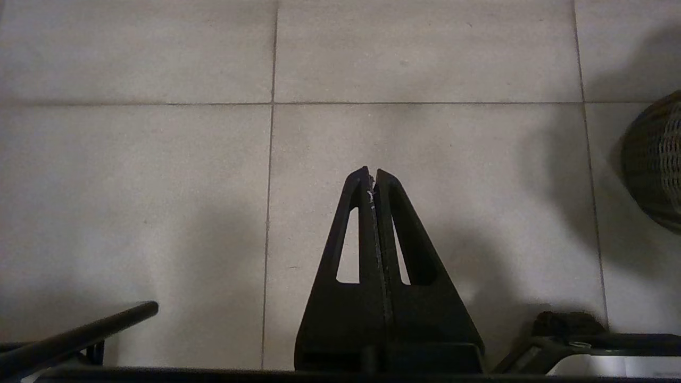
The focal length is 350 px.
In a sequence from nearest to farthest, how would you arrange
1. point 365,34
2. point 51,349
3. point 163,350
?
point 51,349, point 163,350, point 365,34

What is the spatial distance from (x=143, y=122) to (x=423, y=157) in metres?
0.524

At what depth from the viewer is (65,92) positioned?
2.173 feet

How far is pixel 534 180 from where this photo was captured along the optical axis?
617 millimetres

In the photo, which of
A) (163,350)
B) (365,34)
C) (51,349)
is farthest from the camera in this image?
(365,34)

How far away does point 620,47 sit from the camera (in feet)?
2.109

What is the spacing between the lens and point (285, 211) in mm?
622

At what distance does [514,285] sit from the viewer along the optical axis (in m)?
0.592

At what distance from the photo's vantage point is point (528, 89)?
0.640 meters

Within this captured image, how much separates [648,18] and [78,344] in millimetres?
1064

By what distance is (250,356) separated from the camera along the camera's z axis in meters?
0.588

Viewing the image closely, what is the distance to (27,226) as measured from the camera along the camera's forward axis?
24.97 inches

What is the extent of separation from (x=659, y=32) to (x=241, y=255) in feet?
2.850

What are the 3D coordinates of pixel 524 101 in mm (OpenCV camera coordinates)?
(338, -167, 637)

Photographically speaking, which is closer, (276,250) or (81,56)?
(276,250)

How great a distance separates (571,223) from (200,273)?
0.656 metres

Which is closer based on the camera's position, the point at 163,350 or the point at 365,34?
the point at 163,350

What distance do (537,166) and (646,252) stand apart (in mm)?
232

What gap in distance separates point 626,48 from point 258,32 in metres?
0.691

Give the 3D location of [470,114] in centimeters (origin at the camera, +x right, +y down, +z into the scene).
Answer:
(23.8, -14.4, 63.8)

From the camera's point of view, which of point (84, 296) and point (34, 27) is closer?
point (84, 296)

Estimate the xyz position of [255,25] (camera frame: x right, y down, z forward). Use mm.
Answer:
(-163, -322, 671)

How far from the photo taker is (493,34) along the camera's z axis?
0.655 metres
